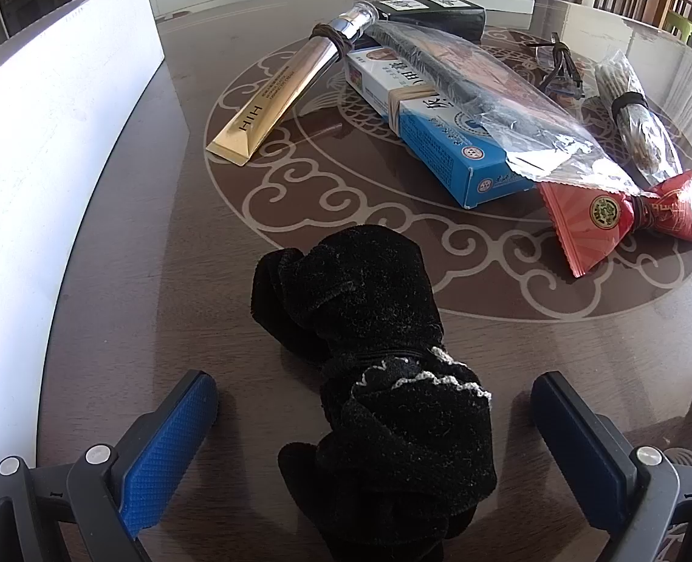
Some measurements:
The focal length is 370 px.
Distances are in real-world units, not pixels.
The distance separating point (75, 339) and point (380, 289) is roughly 0.14 meters.
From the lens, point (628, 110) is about 0.16 meters away.
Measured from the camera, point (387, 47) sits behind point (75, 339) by 0.07 meters.
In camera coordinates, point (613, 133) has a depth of 0.19 meters.
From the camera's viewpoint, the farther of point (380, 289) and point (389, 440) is point (380, 289).
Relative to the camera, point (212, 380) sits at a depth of 0.11 meters.
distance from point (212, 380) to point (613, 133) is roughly 0.27 meters
